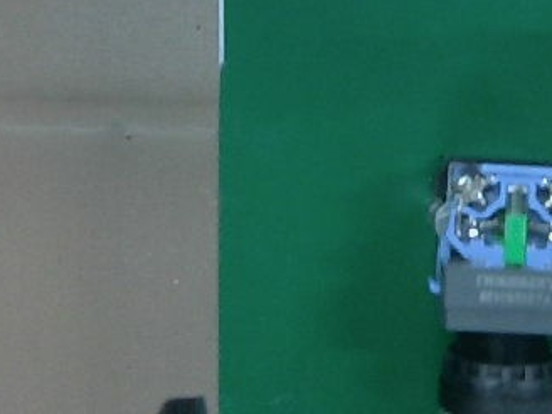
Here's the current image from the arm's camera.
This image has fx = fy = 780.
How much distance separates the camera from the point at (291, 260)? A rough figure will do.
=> Somewhere near 20 cm.
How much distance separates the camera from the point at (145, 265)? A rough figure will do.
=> Somewhere near 28 cm.
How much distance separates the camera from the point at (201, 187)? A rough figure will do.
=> Somewhere near 27 cm.
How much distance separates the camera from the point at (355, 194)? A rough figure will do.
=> Somewhere near 20 cm.
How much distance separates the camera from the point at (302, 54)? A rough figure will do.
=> Somewhere near 19 cm.
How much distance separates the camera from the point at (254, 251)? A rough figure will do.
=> Somewhere near 20 cm.
